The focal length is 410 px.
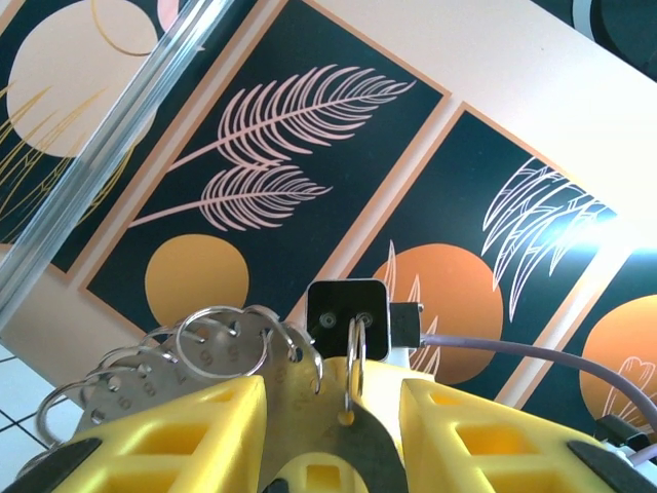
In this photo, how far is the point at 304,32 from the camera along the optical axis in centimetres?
67.6

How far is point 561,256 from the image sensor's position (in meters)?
0.650

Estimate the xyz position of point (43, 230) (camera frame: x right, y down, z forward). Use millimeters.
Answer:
(-467, -30, 664)

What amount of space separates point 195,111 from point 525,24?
0.562 metres

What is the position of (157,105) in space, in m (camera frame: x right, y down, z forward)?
(-0.286, -0.243, 0.683)

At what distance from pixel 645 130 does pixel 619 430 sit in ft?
1.772

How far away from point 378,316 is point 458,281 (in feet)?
1.612

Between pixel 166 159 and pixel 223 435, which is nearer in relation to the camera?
pixel 223 435

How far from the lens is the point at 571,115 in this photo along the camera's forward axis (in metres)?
0.650

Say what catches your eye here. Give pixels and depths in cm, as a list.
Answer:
- small tag [308,395]: 12.0 cm

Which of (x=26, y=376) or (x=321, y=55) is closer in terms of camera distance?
(x=26, y=376)

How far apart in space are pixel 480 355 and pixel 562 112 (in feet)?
1.362

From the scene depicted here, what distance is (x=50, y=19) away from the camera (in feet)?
1.565

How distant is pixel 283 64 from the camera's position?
677mm

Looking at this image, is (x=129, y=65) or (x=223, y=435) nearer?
(x=223, y=435)

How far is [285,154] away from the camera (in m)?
0.675

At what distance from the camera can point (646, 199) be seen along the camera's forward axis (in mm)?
643

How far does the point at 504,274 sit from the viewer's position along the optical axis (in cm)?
65.4
